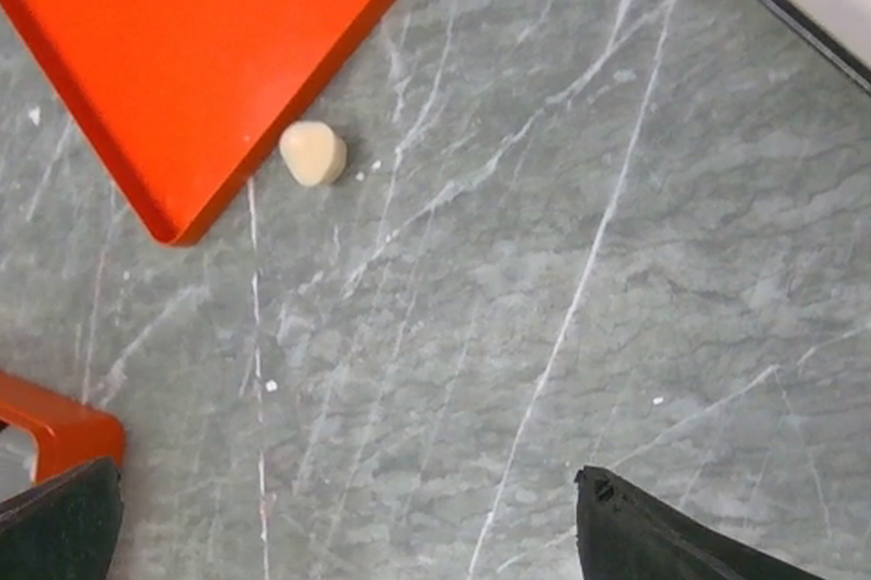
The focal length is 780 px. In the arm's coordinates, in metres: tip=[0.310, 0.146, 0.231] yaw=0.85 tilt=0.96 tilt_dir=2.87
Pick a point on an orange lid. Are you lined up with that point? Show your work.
Orange lid: at (169, 45)
Going straight down, the gripper lands at: (626, 408)
Offset right in the picture ≈ -0.256 m
Offset up in the picture ≈ 0.201 m
Picture right, in the arm's axes = (cos(yaw), sin(yaw)) = (cos(0.85), sin(0.85)) = (0.660, 0.751)
Picture up, in the arm's axes = (-sin(yaw), cos(yaw)) = (-0.751, 0.660)
Move = offset right · picture right + offset up · picture up = -0.256 · (0.660, 0.751) + 0.201 · (-0.751, 0.660) = (-0.320, -0.060) m
Goal = tip + move = (0.310, 0.146) + (-0.320, -0.060) = (-0.010, 0.086) m
Length of the move = √((-0.320)² + (-0.060)²) = 0.326 m
Lined up (within 0.02 m)? 0.326 ≥ 0.02, so no
